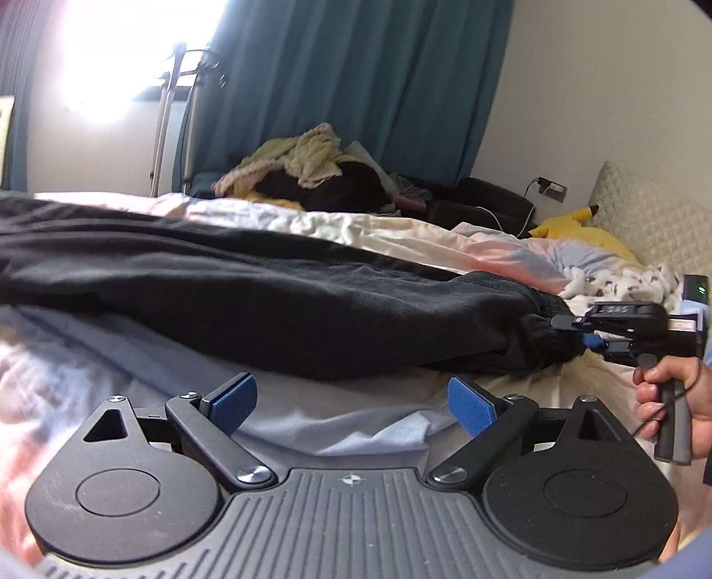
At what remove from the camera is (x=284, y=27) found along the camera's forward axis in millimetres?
1158

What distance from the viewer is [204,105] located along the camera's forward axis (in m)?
1.192

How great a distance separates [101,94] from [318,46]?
115.7cm

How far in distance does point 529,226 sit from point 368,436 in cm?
152.4

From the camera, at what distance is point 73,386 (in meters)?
0.176

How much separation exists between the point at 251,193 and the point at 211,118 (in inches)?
18.80

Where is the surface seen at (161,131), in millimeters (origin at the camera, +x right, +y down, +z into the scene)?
(-745, -657, 1039)

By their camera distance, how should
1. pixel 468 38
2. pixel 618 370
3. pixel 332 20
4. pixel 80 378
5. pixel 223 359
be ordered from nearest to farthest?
pixel 80 378, pixel 223 359, pixel 618 370, pixel 332 20, pixel 468 38

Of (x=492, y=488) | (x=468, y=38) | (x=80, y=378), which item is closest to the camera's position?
(x=492, y=488)

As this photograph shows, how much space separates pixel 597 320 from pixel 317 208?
3.542 feet

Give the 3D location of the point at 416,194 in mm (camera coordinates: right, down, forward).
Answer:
(336, -539, 1652)

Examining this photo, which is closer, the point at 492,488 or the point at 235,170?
the point at 492,488

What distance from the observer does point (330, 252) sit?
45.6 cm

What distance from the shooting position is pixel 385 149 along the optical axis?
67.45 inches

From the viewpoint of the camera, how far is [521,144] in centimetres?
159.9

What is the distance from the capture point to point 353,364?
0.277m

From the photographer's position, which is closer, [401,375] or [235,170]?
[401,375]

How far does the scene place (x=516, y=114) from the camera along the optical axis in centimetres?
158.9

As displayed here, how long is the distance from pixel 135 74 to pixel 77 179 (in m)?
0.614

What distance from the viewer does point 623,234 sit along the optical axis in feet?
3.312

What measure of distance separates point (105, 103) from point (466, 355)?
6.001ft

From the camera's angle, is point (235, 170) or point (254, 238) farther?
point (235, 170)

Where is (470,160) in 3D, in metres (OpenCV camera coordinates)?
(0.775, -0.905, 1.953)
